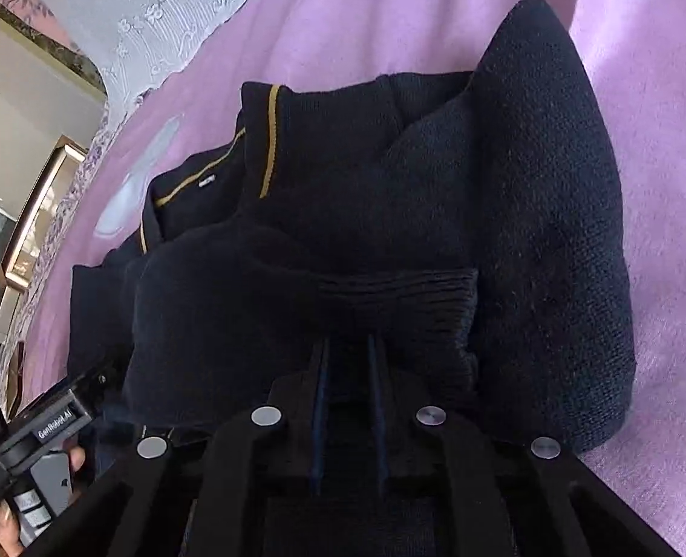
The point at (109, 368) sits 200 millimeters from the camera.
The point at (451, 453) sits 65 millimeters from the camera.
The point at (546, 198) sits 83 millimeters from the camera.
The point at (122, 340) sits 227 millimeters from the camera.
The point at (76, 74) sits 1053 millimeters from the camera.
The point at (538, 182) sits 85 millimeters from the camera.
